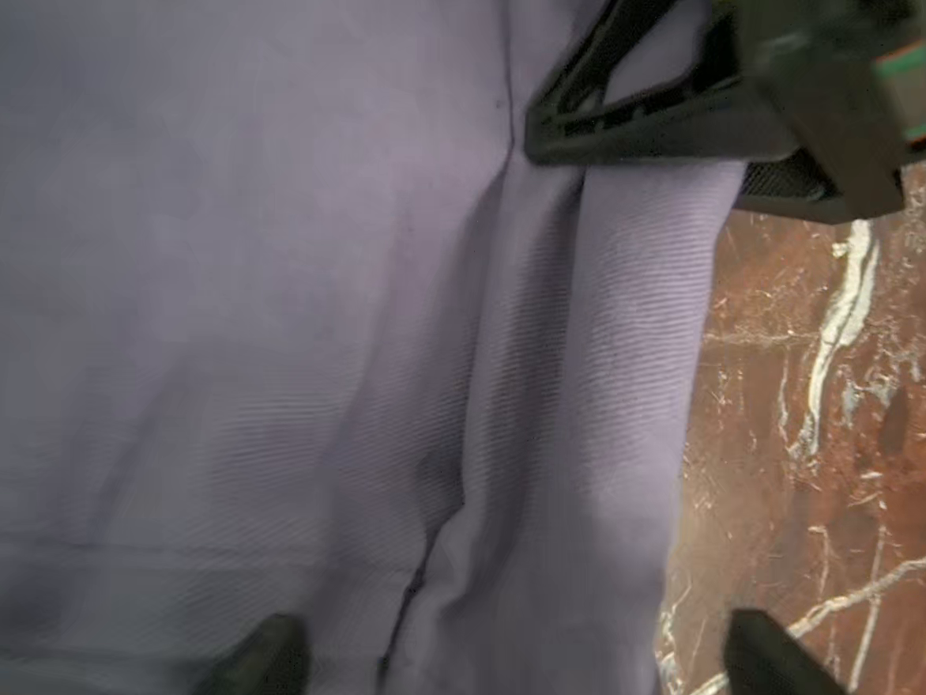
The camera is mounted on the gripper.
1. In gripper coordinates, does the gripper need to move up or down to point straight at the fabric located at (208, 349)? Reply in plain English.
Move the gripper up.
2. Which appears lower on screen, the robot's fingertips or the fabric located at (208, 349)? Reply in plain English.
In the photo, the robot's fingertips appear lower than the fabric located at (208, 349).
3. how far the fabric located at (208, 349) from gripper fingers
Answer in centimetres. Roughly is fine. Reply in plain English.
That's about 9 cm.
